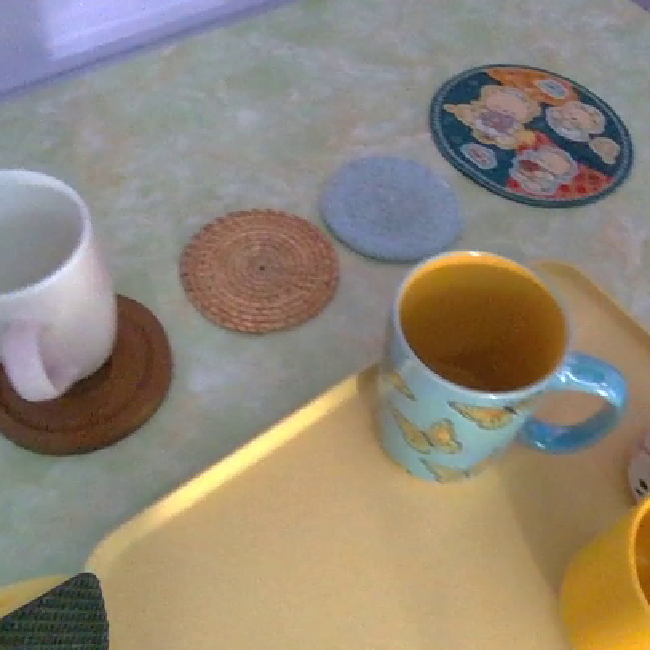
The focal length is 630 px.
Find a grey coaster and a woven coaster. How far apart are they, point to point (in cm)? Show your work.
Grey coaster: pixel (393, 206), depth ≈ 47.8 cm
Woven coaster: pixel (259, 269), depth ≈ 43.4 cm
Gap across the image ≈ 10.8 cm
Depth gap = 47.8 − 43.4 = 4.4 cm
Total distance = √(gap across the image² + depth gap²) = √(10.8² + 4.4²) = 11.7 cm
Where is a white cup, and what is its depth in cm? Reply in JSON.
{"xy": [7, 269], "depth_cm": 33.8}
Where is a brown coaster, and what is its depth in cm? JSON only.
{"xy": [79, 390], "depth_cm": 36.7}
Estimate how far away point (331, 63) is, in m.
0.57
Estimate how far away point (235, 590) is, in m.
0.33
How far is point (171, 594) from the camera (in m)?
0.32
